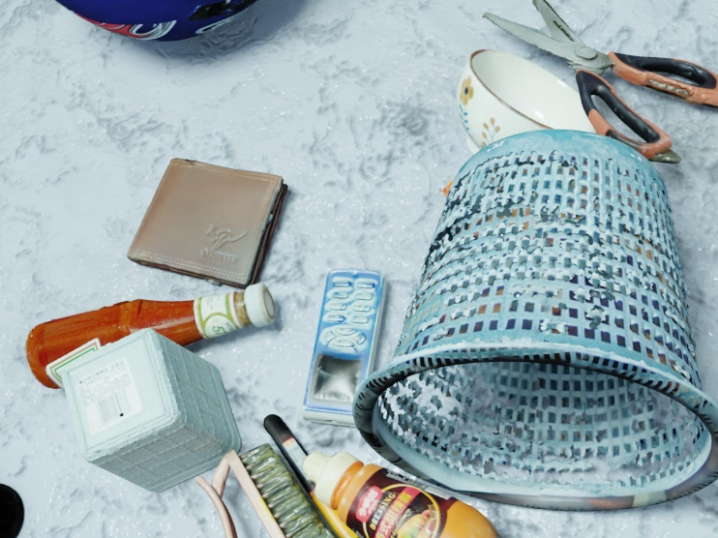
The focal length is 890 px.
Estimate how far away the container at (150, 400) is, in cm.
67.6
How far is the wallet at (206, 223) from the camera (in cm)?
76.5
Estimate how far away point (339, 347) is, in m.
0.686
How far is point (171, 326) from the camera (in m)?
0.699
